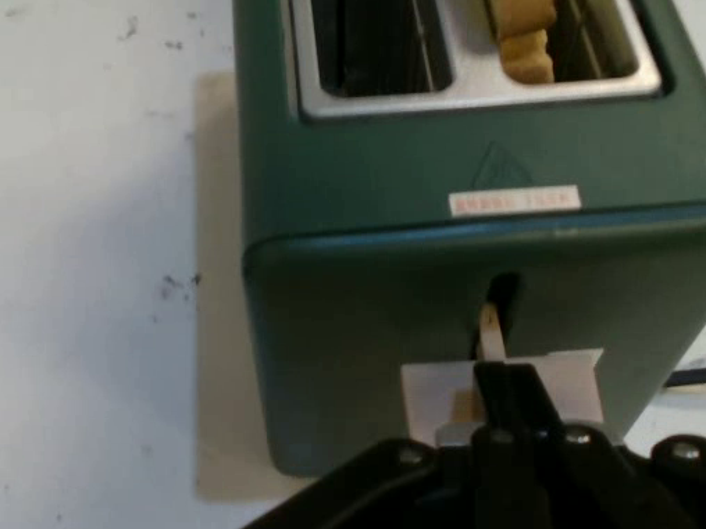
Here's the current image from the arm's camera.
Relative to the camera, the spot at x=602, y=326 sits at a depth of 0.23 m.
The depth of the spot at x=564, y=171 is 0.20 m.
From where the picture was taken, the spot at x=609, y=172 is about 0.20 m away.
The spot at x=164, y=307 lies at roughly 0.36 m from the camera.
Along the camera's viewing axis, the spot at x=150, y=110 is 0.42 m out.
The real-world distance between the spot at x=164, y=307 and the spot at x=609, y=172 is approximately 0.22 m.
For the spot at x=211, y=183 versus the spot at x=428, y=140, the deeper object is the spot at x=211, y=183.
